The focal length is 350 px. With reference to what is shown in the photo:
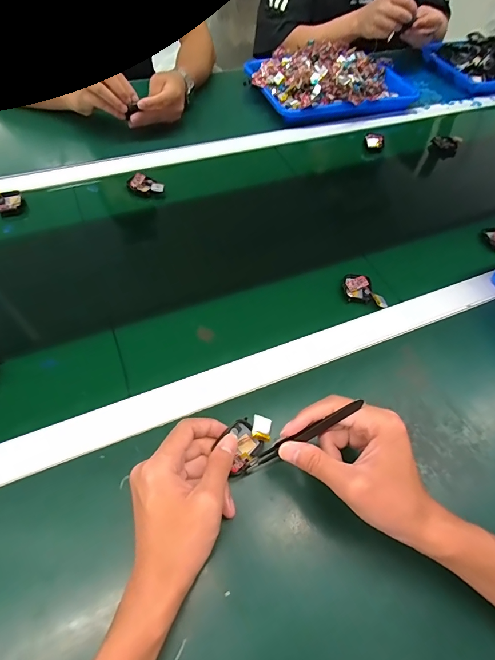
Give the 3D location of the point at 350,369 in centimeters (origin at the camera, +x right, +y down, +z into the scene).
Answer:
(11.8, 4.6, 40.5)

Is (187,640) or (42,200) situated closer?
(187,640)

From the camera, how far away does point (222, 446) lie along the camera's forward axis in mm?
315

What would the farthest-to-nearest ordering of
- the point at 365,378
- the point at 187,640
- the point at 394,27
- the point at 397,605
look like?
the point at 394,27
the point at 365,378
the point at 397,605
the point at 187,640

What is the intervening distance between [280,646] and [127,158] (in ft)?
2.232

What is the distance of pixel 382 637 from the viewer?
0.954 feet

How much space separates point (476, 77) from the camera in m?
0.837

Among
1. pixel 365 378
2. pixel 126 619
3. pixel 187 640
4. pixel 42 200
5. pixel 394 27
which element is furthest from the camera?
pixel 394 27

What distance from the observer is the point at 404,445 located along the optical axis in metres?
0.275

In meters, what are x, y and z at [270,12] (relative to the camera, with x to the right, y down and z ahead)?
(0.058, -0.795, 0.882)

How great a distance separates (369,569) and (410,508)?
10.4cm

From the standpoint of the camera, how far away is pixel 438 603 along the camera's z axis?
0.303m

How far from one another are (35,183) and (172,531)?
552 mm

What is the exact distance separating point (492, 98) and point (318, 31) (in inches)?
17.20

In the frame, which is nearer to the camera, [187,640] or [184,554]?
[184,554]

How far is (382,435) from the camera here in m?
0.275

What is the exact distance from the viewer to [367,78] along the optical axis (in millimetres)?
782

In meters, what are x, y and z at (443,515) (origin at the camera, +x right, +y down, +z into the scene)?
(0.151, 0.143, 0.272)

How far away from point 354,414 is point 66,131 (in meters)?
0.736

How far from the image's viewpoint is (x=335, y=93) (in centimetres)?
70.6

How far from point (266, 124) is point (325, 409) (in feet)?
2.167

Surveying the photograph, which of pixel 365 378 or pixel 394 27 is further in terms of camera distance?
pixel 394 27

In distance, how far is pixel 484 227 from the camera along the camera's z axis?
564 millimetres
